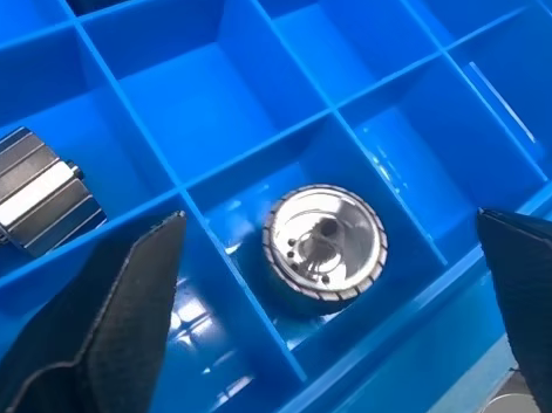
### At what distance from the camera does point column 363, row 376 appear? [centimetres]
Roughly 10.3 centimetres

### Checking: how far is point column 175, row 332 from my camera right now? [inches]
Roughly 5.3 inches

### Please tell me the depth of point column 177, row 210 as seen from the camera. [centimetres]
Roughly 12.4 centimetres

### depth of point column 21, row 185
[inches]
Roughly 4.6 inches

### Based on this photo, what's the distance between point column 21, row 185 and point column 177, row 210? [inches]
Roughly 1.6 inches

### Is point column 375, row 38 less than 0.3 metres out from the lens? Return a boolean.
True

